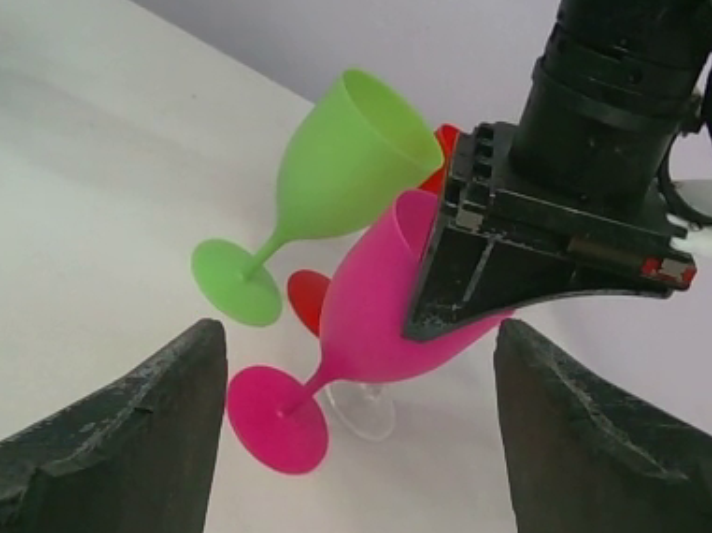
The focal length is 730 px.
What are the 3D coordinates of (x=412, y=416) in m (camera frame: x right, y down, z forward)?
(0.043, 0.114, 0.558)

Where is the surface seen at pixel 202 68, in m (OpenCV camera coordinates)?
(-0.146, -0.189, 0.695)

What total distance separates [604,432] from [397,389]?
48.6cm

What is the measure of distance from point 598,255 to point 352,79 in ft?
0.727

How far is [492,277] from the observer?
0.314 m

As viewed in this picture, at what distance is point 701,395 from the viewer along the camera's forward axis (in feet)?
2.581

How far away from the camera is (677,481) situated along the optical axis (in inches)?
2.82

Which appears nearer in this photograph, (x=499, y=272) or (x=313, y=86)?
(x=499, y=272)

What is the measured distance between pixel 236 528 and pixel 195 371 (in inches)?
11.36

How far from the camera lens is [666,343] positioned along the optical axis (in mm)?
831

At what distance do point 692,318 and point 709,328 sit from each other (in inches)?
0.87

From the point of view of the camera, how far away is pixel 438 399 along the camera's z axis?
1.965ft

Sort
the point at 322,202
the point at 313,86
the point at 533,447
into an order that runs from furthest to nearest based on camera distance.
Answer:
the point at 313,86 > the point at 322,202 > the point at 533,447

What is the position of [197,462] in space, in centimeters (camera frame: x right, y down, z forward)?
(-2.6, 3.3, 12.3)

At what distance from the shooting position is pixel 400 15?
0.853 metres

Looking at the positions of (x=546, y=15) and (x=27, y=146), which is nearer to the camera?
(x=27, y=146)

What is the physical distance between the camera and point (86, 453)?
0.083m

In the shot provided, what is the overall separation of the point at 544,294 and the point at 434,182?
16.1 centimetres

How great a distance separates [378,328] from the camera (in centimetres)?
35.7

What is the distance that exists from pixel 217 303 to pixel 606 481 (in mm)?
419

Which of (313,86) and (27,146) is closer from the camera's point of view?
(27,146)

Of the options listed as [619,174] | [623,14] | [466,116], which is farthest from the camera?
[466,116]

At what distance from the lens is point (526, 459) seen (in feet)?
0.398
